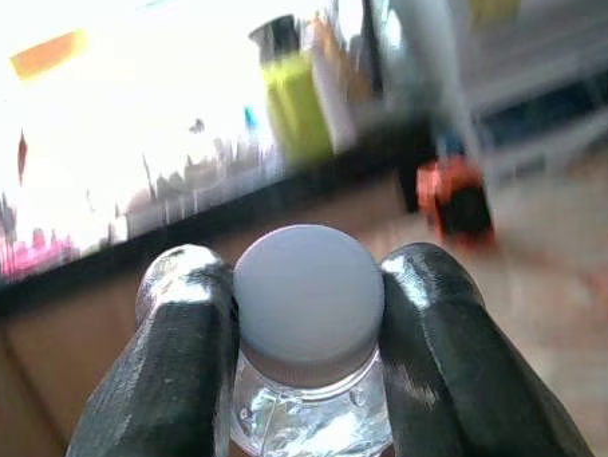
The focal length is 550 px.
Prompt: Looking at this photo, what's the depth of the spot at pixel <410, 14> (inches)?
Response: 43.0in

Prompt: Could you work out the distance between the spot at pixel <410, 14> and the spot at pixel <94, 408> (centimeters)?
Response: 114.6cm

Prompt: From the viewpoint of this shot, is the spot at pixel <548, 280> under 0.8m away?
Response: Yes

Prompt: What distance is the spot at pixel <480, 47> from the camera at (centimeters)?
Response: 96.3cm

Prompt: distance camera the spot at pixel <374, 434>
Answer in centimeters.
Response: 11.1cm

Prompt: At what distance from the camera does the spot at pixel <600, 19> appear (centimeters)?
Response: 95.4cm

